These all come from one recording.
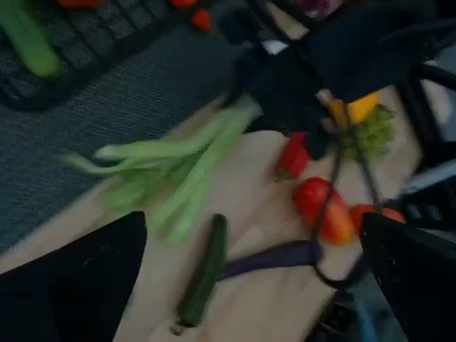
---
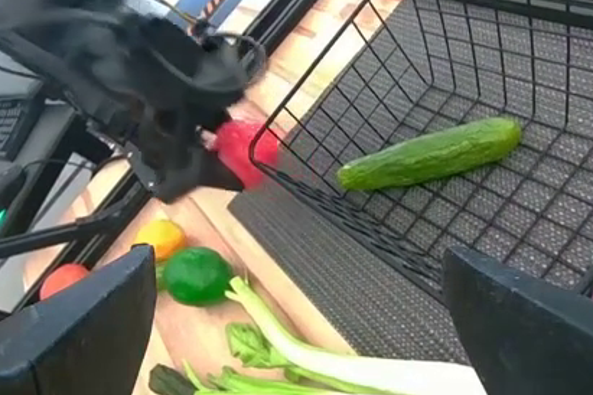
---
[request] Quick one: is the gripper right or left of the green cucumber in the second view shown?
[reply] left
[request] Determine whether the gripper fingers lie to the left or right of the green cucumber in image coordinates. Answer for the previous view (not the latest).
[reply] right
